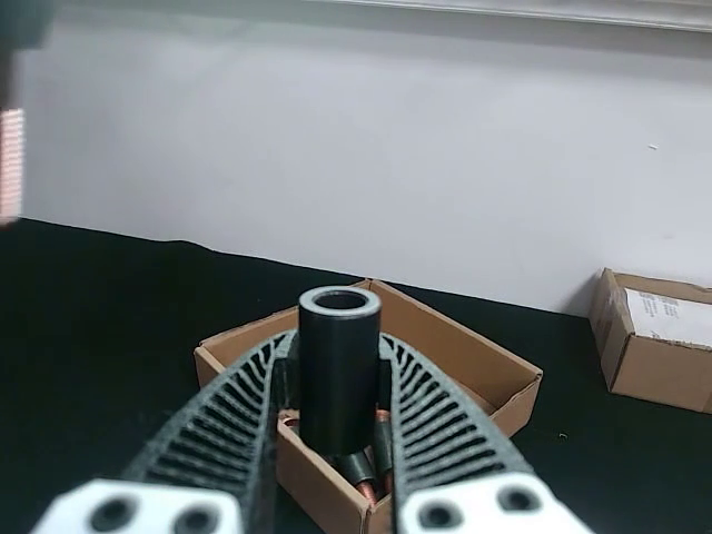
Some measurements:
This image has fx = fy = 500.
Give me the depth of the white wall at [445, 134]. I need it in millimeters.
433
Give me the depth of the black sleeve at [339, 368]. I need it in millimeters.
114
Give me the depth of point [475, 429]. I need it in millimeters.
94
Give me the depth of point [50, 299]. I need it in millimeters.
479
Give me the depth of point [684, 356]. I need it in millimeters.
336
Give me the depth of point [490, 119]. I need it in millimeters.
419
